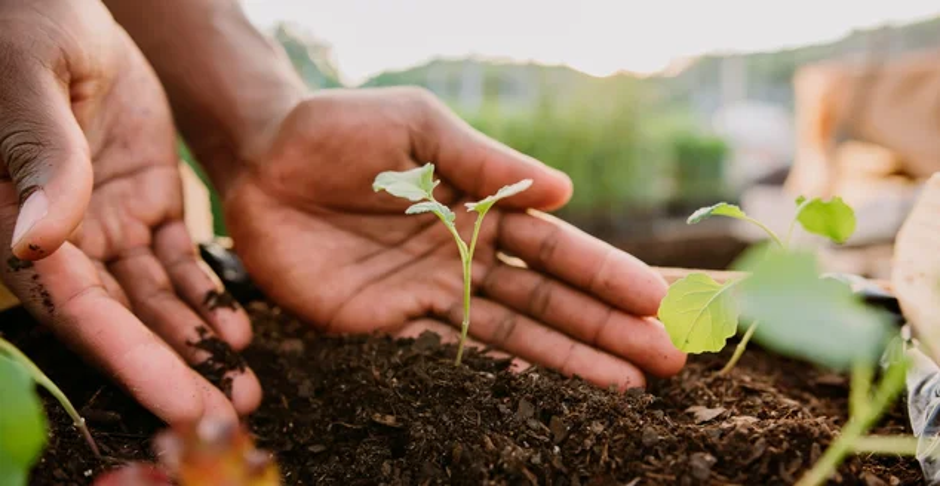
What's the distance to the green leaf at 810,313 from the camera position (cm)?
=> ~24.7 centimetres
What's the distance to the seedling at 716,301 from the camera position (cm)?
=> ~33.1 centimetres
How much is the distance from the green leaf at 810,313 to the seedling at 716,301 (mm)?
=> ~84 millimetres
